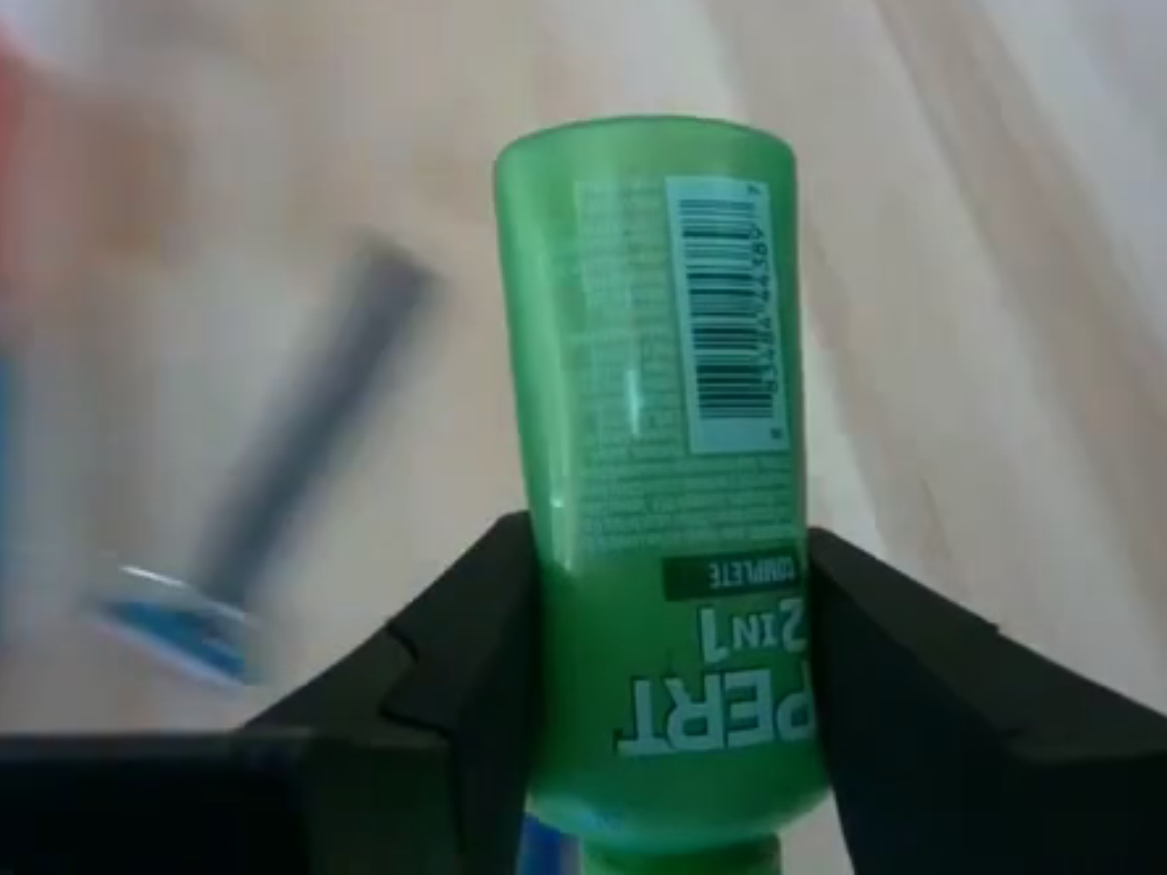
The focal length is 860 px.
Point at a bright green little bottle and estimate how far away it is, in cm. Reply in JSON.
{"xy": [645, 379], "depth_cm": 8.6}
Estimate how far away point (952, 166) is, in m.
0.206
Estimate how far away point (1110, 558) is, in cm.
17.4
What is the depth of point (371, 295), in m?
0.218
